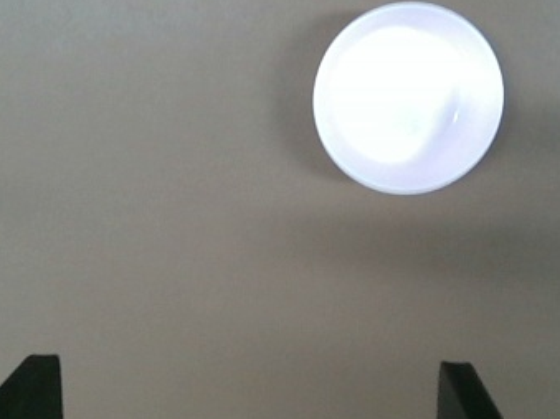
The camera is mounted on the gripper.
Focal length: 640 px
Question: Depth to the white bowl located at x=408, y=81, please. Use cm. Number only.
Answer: 43.3

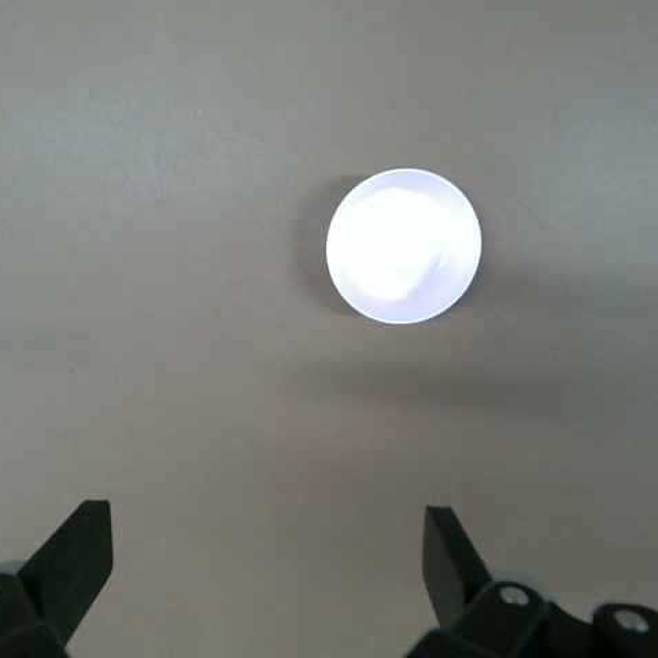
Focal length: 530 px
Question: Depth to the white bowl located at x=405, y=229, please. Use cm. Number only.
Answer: 44.1

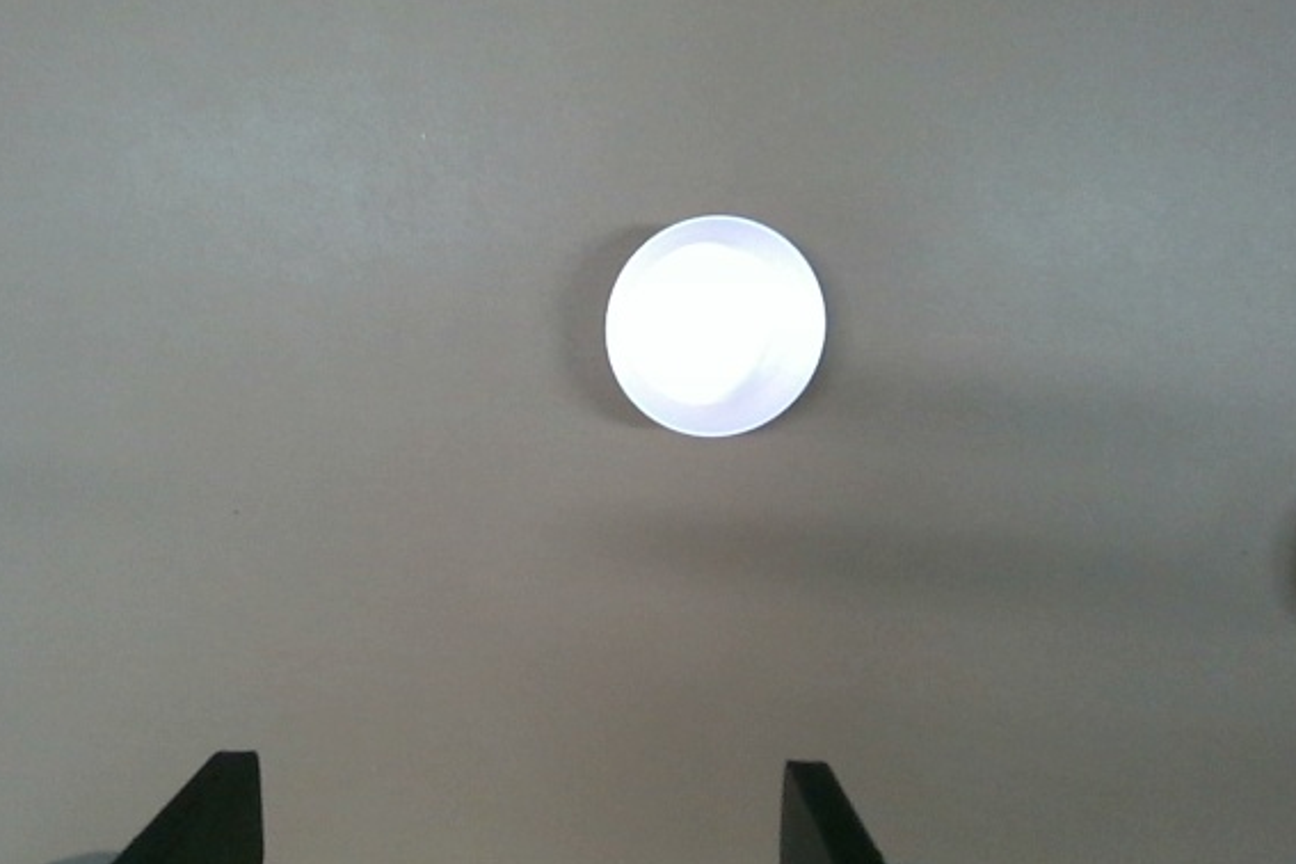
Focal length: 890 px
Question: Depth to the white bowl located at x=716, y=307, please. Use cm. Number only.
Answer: 51.3

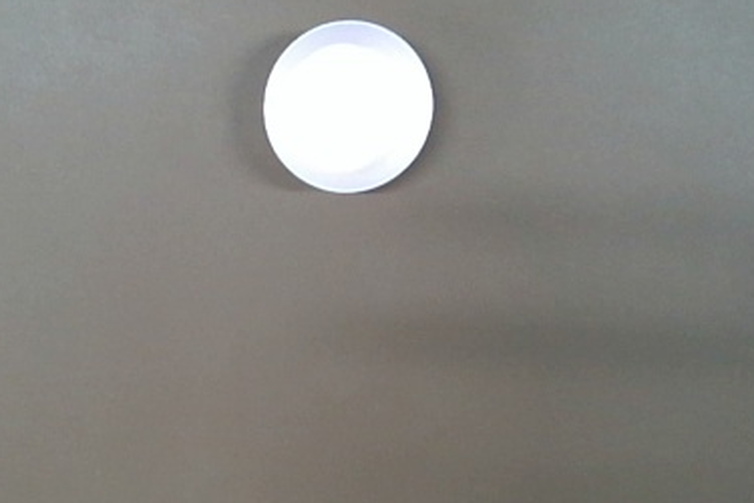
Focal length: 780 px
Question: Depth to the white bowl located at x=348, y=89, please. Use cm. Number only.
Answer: 58.1

